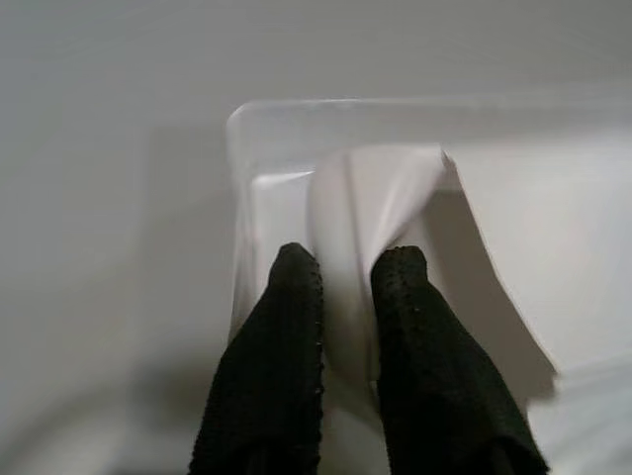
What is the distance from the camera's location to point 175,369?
0.096 m

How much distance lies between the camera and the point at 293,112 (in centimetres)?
13.6

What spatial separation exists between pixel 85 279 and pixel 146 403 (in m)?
0.036

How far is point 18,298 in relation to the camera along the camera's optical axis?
0.325 ft

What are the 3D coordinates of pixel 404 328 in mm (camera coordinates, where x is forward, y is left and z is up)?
(67, -15, -15)

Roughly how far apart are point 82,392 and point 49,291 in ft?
0.091

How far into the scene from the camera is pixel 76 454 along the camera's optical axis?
0.087 metres

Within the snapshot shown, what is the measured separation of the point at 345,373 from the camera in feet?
0.264

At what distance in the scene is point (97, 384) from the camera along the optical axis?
3.67 inches

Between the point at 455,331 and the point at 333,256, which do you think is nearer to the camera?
the point at 455,331

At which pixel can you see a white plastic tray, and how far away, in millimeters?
(295, 128), 134 millimeters

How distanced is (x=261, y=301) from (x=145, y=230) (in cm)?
5.5

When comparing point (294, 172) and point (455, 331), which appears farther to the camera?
point (294, 172)

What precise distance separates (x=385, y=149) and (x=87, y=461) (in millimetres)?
101

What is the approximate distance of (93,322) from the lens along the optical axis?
99 mm

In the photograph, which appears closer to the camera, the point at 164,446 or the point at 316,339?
the point at 316,339

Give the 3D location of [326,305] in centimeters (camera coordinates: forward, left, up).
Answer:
(8.3, -0.2, -1.4)

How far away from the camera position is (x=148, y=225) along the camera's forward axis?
11.3cm
